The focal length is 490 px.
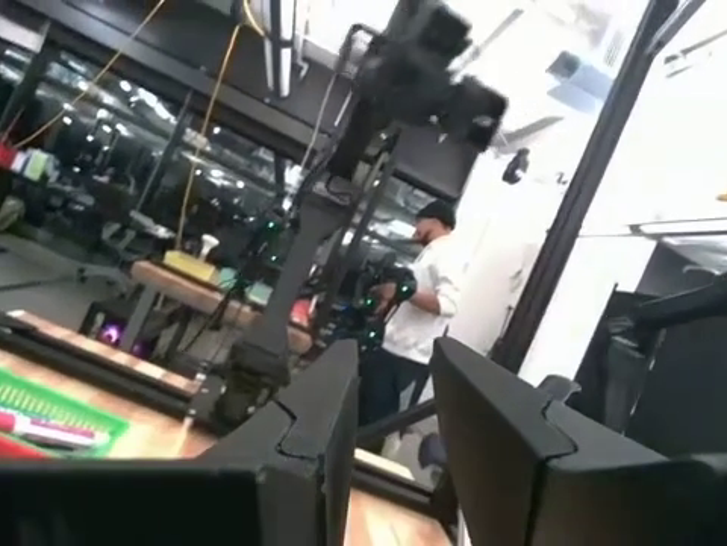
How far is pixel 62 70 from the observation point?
14.182 ft

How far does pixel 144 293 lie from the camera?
1891 mm

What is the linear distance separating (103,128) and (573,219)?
4.632m

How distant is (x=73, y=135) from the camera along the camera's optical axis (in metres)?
4.304

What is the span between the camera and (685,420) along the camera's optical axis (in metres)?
2.171

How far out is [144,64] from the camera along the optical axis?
443.7 centimetres

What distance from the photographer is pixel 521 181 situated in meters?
4.800

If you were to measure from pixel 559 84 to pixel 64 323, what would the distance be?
11.580ft

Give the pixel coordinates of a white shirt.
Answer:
(443, 293)

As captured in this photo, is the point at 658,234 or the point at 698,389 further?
the point at 658,234

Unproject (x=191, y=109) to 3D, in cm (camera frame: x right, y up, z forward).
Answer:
(-158.8, 150.2, 449.7)

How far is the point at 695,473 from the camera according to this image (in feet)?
0.120

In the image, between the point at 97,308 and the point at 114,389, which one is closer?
the point at 114,389

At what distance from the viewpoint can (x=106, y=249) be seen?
4.417 metres

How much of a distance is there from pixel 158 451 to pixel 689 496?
0.649 meters

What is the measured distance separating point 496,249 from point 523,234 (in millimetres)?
310

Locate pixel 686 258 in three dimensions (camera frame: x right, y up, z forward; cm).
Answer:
(300.7, 13.3, 458.1)
